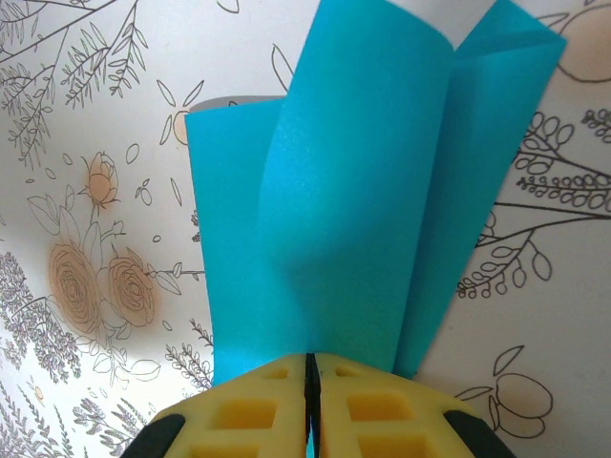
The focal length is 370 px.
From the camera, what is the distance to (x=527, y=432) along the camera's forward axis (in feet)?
0.230

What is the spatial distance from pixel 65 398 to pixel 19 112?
0.443 ft

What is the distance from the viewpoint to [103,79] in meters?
0.115

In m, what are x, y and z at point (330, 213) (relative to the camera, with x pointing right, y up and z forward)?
(0.005, 0.003, 0.078)

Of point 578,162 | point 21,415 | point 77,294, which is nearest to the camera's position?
point 578,162

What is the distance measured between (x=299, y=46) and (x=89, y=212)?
0.335 ft

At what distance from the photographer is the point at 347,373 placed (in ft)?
0.258

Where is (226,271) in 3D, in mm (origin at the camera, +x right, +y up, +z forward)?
(-22, -12, 102)

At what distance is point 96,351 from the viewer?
15.4 cm

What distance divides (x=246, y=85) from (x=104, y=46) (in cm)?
5.8

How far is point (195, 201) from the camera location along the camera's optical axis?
0.341ft

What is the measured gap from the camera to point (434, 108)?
0.063m

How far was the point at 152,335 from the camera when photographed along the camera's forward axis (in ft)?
0.426

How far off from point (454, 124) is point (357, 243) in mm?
29

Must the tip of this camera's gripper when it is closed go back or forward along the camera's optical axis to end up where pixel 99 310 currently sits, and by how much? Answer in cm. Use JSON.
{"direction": "forward", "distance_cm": 5.3}

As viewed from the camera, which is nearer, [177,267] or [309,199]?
[309,199]

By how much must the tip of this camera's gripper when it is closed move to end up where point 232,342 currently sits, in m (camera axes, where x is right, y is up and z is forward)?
(-0.023, 0.003, 0.013)

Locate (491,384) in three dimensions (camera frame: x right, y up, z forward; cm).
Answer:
(3.6, -3.0, 7.2)

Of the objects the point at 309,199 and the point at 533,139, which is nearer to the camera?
the point at 533,139

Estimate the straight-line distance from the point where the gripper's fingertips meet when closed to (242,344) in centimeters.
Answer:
2.3

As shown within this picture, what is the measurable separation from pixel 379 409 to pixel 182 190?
0.249 feet

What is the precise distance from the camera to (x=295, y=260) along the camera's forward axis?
8.7cm

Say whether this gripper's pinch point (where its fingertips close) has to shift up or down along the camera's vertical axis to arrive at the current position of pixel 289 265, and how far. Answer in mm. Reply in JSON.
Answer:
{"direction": "up", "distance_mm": 27}

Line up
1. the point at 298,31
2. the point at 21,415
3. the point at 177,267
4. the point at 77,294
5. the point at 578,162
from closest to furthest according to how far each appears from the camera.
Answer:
1. the point at 578,162
2. the point at 298,31
3. the point at 177,267
4. the point at 77,294
5. the point at 21,415

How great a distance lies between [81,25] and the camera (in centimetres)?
11.6

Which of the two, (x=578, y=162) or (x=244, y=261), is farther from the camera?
(x=244, y=261)
